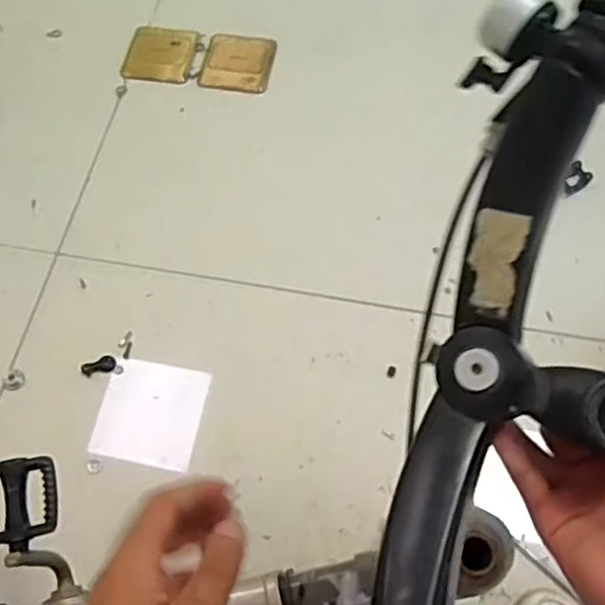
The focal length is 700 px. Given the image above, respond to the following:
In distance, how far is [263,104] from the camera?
114.7 centimetres

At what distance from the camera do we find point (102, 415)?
0.913 m

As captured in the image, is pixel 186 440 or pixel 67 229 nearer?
pixel 186 440

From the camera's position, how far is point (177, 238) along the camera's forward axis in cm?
105.1

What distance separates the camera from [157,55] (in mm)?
1197

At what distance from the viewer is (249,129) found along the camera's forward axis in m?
1.128

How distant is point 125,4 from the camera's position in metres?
1.269

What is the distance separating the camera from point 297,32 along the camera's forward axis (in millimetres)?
1210

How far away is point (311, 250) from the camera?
1030mm

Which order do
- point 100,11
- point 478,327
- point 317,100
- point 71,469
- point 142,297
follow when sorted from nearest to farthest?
point 478,327
point 71,469
point 142,297
point 317,100
point 100,11

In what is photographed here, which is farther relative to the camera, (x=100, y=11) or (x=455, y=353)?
(x=100, y=11)

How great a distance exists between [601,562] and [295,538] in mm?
561

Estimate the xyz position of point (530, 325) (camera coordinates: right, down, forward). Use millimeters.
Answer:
(311, 31, 962)

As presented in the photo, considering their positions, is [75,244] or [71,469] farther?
[75,244]

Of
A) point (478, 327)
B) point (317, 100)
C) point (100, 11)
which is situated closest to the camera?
point (478, 327)

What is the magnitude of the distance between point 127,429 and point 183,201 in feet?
1.205

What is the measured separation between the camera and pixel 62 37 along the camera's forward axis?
4.050 ft

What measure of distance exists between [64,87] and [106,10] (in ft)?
0.633

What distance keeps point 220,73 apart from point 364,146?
0.286 meters

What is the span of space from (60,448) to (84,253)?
0.291 meters

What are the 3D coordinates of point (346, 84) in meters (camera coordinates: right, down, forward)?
(0.072, -0.358, 1.135)

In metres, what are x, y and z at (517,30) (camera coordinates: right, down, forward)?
(0.098, -0.124, 0.316)

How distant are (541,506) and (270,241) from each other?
2.394 feet
